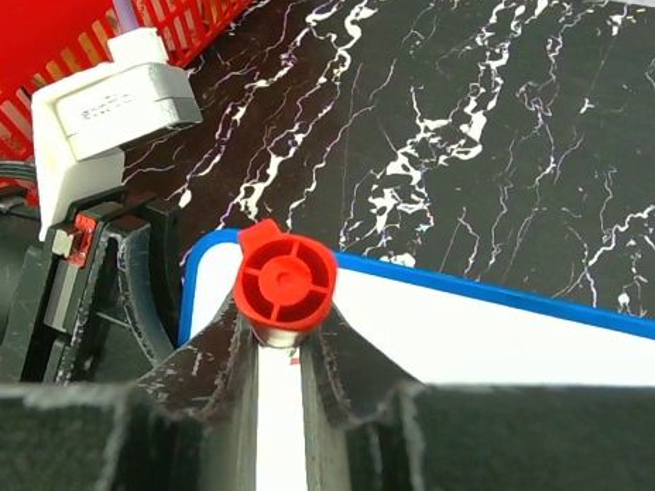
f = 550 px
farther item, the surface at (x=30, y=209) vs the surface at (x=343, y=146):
the surface at (x=343, y=146)
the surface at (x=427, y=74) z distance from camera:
47.5 cm
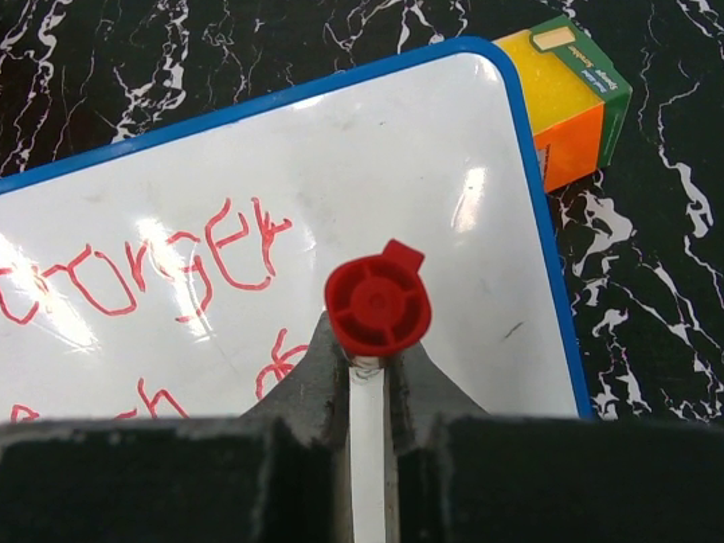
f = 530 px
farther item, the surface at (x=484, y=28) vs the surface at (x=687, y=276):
the surface at (x=484, y=28)
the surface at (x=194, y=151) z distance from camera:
20.8 cm
